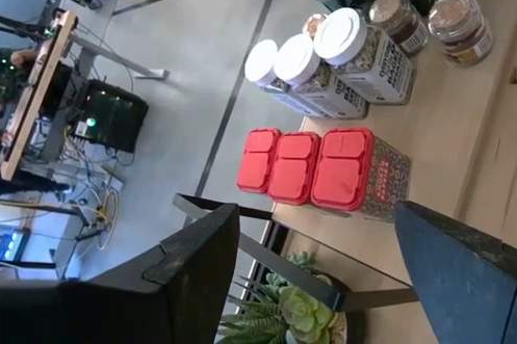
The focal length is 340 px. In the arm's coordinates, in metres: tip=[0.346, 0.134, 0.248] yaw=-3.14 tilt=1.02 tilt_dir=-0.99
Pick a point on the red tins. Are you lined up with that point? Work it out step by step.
Red tins: pixel (341, 183)
Where the gripper would land if lowered straight down: (502, 279)
Offset right in the image: about -0.066 m
Offset up in the image: about 0.065 m
Image right, in the arm's axes = (cos(yaw), sin(yaw)) = (cos(-3.14), sin(-3.14)) = (-1.000, -0.002)
Image up, in the arm's axes = (-sin(yaw), cos(yaw)) = (0.002, -1.000)
Move = offset right * image right + offset up * image up = -0.066 * (-1.000, -0.002) + 0.065 * (0.002, -1.000) = (0.066, -0.065) m
Goal = tip + move = (0.346, 0.134) + (0.066, -0.065) = (0.412, 0.069) m
Length of the move = sqrt(0.066^2 + (-0.065)^2) = 0.093 m
Lined up (within 0.02 m)? 0.093 >= 0.02, so no
